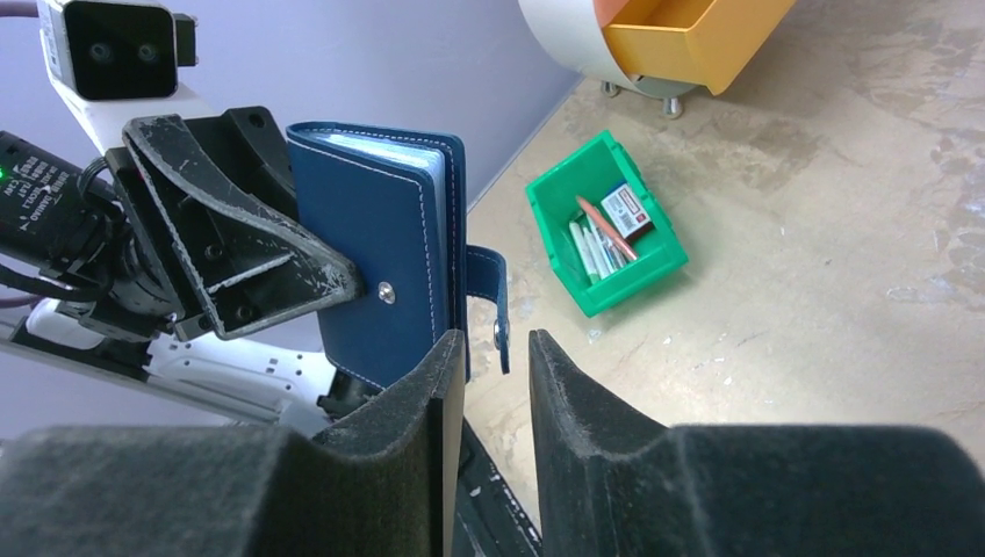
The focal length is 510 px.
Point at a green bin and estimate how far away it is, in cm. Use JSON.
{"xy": [596, 168], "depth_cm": 60.0}
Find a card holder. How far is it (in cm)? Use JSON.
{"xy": [378, 209], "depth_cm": 17.0}
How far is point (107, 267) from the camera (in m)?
0.273
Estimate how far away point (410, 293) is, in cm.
17.8
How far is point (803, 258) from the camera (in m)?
0.457
